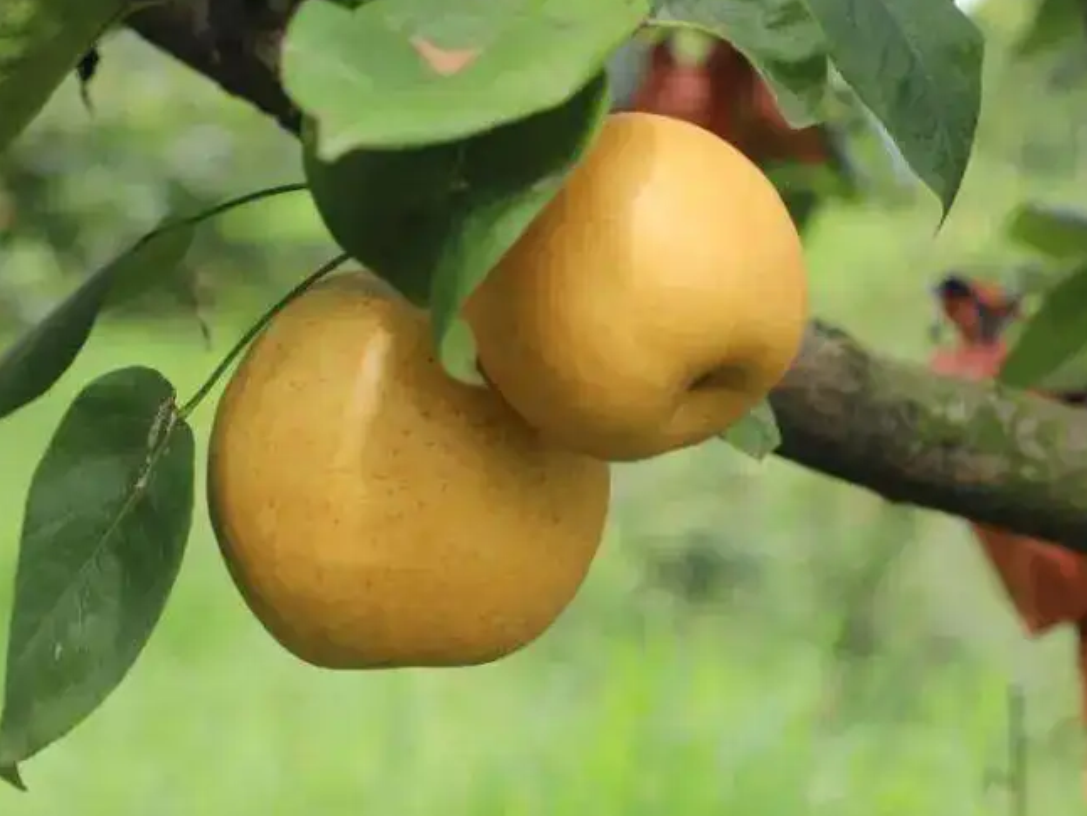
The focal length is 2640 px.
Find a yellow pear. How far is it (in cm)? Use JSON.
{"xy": [392, 495], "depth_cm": 50.9}
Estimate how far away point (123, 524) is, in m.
0.525
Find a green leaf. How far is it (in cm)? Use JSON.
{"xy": [91, 559], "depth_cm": 51.9}
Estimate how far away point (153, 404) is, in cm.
54.4
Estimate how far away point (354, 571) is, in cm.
51.1
